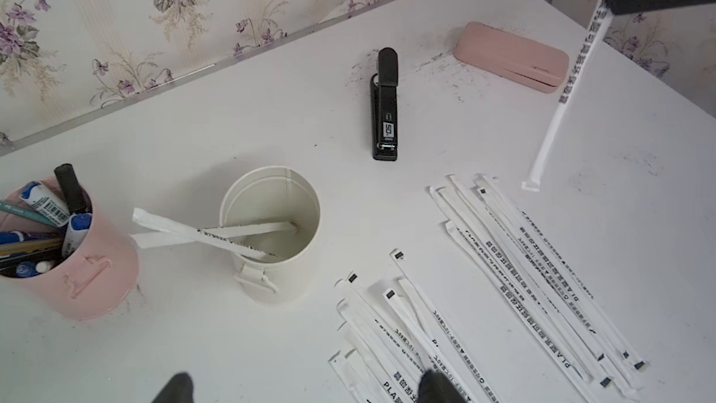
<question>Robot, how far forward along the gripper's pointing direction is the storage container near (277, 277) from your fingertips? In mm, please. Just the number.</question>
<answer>211</answer>
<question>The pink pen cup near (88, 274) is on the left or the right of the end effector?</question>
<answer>left</answer>
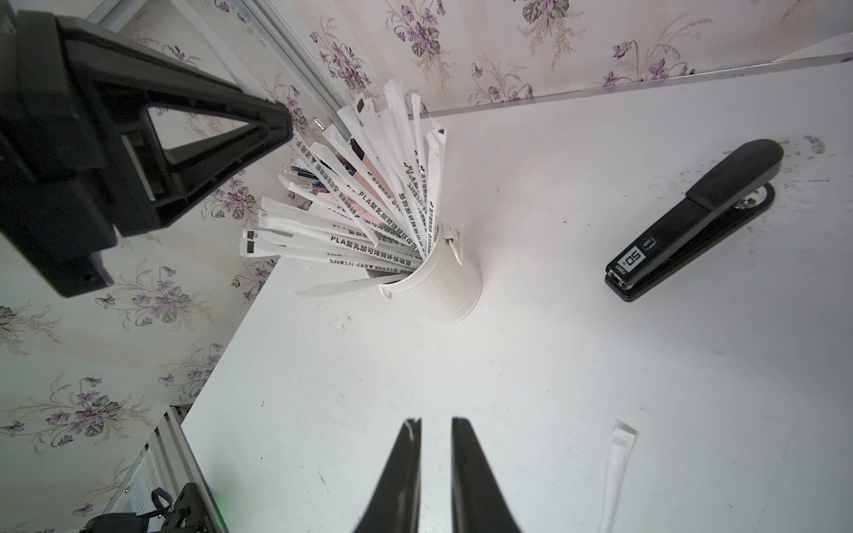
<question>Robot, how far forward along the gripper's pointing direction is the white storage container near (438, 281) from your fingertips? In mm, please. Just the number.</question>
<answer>194</answer>
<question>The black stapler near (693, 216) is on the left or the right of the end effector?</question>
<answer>right</answer>
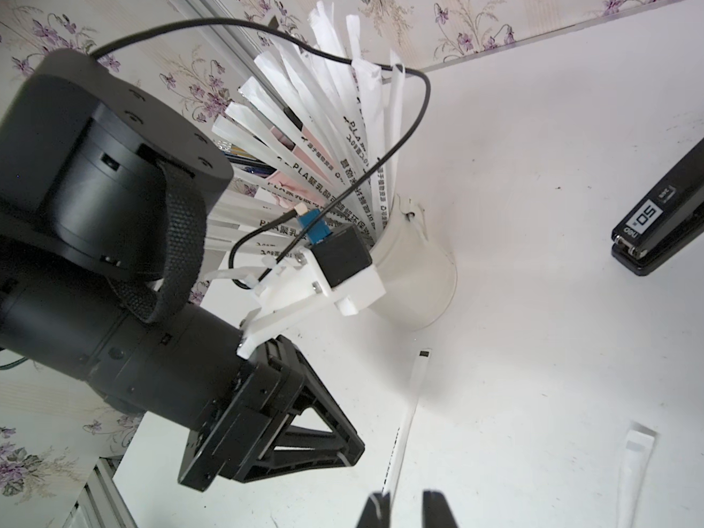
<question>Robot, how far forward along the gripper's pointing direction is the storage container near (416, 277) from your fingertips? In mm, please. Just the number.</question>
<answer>215</answer>
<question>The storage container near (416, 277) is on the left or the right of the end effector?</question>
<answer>right</answer>
